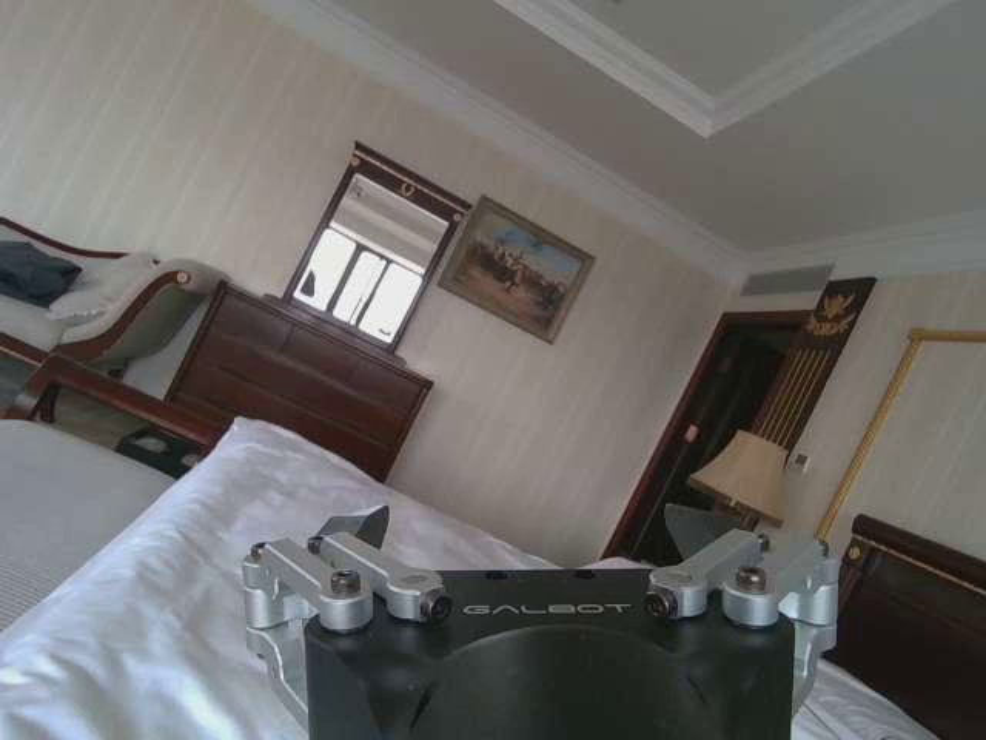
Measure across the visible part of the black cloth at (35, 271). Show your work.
Physical size: about 24.1 cm
Edge pixels: (25, 301), (42, 252)
Apparent size = sqrt((42 - 25)^2 + (301 - 252)^2) = 52 px
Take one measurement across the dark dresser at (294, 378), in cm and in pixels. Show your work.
Physical size: about 111.9 cm
Edge pixels: (194, 339), (410, 425)
Apparent size = sqrt((410 - 194)^2 + (425 - 339)^2) = 232 px
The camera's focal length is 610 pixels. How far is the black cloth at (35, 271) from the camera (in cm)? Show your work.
Distance = focal length * physical size / apparent size = 610 * 24.1 / 52 = 282.7 cm
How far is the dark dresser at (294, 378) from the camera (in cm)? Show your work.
Distance = focal length * physical size / apparent size = 610 * 111.9 / 232 = 294.2 cm
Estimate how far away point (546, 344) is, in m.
3.75
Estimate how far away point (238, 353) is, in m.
2.94
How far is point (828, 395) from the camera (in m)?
2.78
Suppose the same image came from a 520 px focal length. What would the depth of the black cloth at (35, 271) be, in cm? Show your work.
Distance = focal length * physical size / apparent size = 520 * 24.1 / 52 = 241.0 cm
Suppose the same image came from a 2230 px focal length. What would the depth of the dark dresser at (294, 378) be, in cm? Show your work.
Distance = focal length * physical size / apparent size = 2230 * 111.9 / 232 = 1075.6 cm
